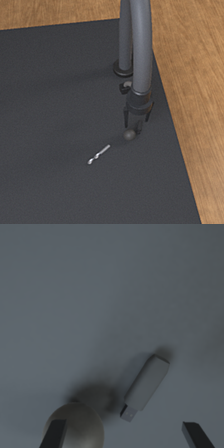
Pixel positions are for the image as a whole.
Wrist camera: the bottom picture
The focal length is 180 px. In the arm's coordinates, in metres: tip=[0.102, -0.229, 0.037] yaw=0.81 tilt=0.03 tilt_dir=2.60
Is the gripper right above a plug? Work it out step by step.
Plug: at (144, 386)
Where the gripper would land: (120, 387)
Error right in the picture ~ 0.014 m
Error up in the picture ~ 0.008 m
Picture right, in the arm's axes = (cos(yaw), sin(yaw)) = (cos(0.81), sin(0.81)) = (0.689, 0.724)
Picture up, in the arm's axes = (-sin(yaw), cos(yaw)) = (-0.724, 0.689)
Move = error right * picture right + error up * picture up = 0.014 * (0.689, 0.724) + 0.008 * (-0.724, 0.689) = (0.004, 0.016) m
Goal = tip + move = (0.102, -0.229) + (0.004, 0.016) = (0.106, -0.213) m
Distance to move = sqrt(0.004**2 + 0.016**2) = 0.016 m
Lined up (within 0.02 m)? 0.016 < 0.02, so yes
